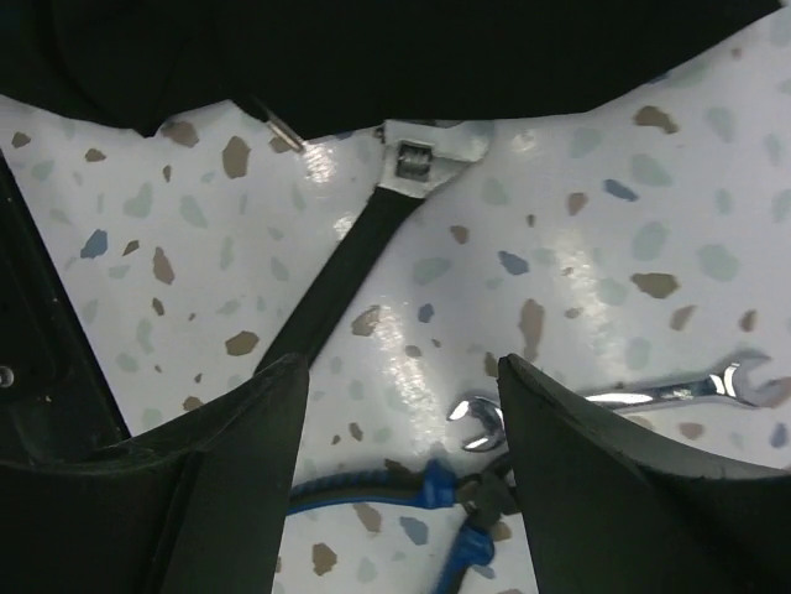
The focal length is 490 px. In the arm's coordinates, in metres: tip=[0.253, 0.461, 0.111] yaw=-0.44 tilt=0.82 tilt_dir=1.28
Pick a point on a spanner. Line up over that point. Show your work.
Spanner: at (726, 386)
Where the gripper would land: (433, 327)
Error right in the image ~ 0.136 m
Error up in the image ~ -0.024 m
Image right, in the arm's axes = (cos(yaw), sin(yaw)) = (cos(-0.44), sin(-0.44)) = (0.905, -0.426)
Image up, in the arm's axes = (-sin(yaw), cos(yaw)) = (0.426, 0.905)
Move = error right * image right + error up * image up = 0.136 * (0.905, -0.426) + (-0.024) * (0.426, 0.905) = (0.113, -0.080) m
Target = tip + move = (0.253, 0.461) + (0.113, -0.080) = (0.366, 0.381) m
Length of the move = sqrt(0.113**2 + (-0.080)**2) = 0.138 m
Lined up to begin with (within 0.02 m)? 0.138 >= 0.02, so no
